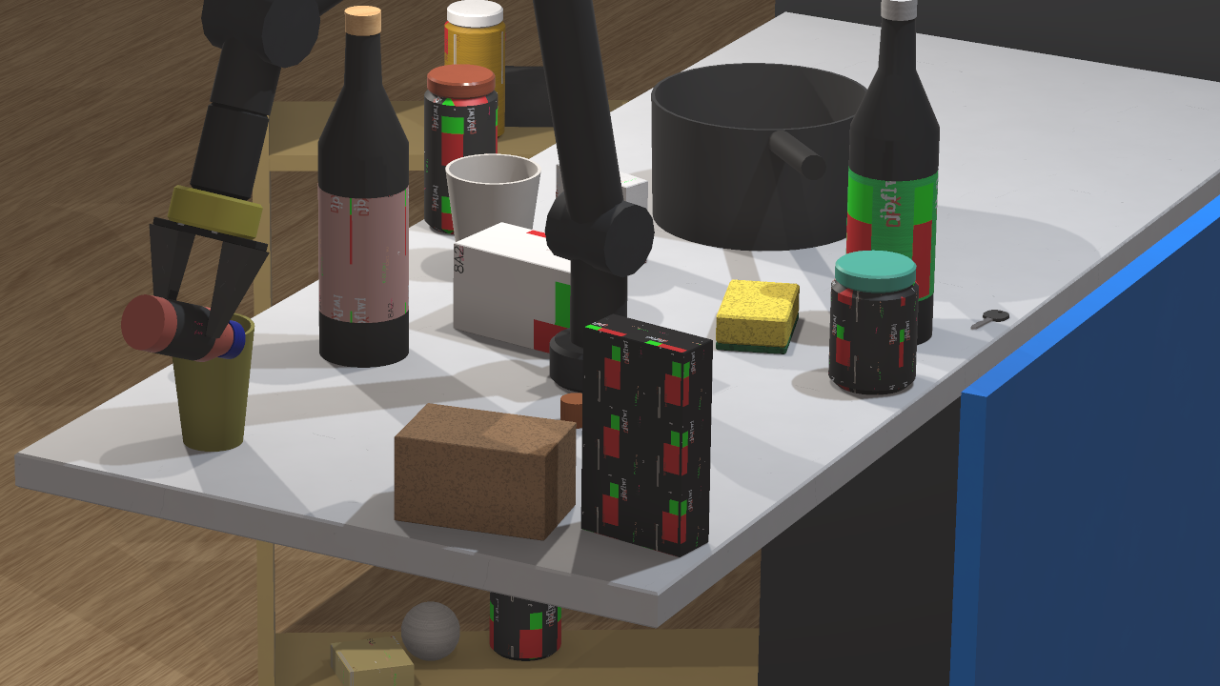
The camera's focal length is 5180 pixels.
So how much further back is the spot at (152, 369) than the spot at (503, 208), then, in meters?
2.2 m
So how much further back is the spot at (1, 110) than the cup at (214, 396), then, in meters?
3.6 m
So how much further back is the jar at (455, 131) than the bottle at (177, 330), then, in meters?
0.7 m
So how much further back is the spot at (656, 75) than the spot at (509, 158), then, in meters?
3.4 m
